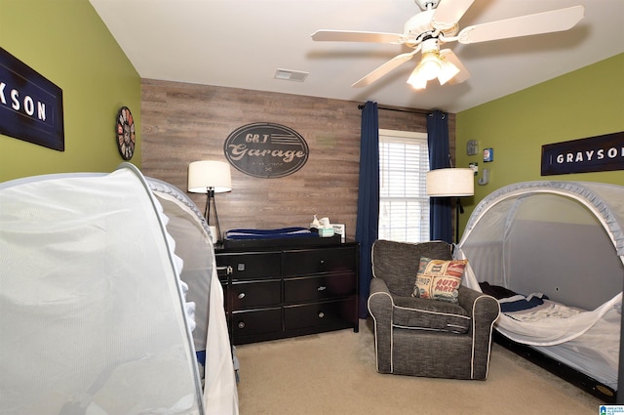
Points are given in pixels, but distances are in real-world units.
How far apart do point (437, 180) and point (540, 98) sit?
141cm

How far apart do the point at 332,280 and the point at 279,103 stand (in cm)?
202

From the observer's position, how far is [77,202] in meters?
0.79

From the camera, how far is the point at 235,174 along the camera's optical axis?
318 cm

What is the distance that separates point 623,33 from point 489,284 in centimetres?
238

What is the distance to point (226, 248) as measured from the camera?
106 inches

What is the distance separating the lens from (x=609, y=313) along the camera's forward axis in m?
1.86

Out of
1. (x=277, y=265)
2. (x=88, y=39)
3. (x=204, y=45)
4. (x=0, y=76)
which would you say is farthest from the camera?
(x=277, y=265)

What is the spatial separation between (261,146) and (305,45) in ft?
4.08

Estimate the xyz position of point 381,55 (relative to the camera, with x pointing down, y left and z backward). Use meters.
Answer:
(-1.25, -0.57, -2.42)

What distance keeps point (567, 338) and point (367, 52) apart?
8.33 ft

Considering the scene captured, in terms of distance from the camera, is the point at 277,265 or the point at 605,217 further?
the point at 277,265

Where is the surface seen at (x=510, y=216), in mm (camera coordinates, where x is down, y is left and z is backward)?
(94, -2125, -3141)

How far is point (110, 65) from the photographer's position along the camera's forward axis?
82.7 inches

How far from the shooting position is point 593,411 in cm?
186

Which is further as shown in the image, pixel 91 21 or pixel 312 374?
pixel 312 374

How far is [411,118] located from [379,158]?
72 cm

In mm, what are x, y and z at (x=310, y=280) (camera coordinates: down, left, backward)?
(724, 14, -2904)

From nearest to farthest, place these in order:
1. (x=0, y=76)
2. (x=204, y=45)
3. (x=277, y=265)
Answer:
1. (x=0, y=76)
2. (x=204, y=45)
3. (x=277, y=265)

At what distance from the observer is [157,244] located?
86 centimetres

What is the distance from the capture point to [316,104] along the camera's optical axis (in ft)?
11.2

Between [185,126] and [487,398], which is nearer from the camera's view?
[487,398]

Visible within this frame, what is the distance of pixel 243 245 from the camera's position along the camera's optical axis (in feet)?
9.08
